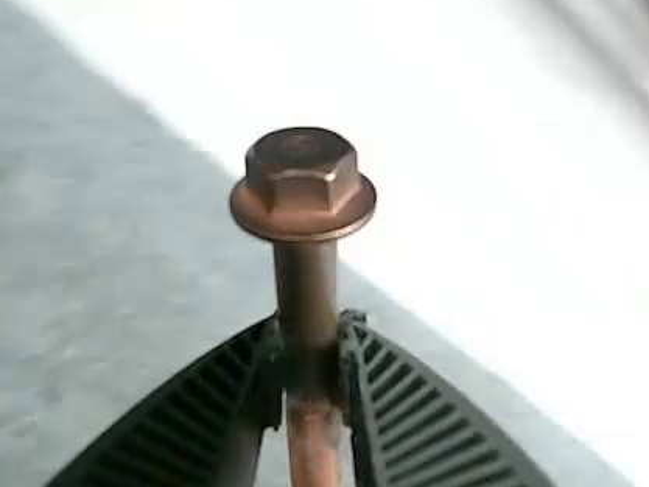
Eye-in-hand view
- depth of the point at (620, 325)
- Measured from the camera, the point at (620, 325) is 57 cm away.
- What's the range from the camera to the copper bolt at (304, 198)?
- The copper bolt at (304, 198) is at a depth of 11 cm.
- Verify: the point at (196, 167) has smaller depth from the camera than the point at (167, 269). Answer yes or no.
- No.
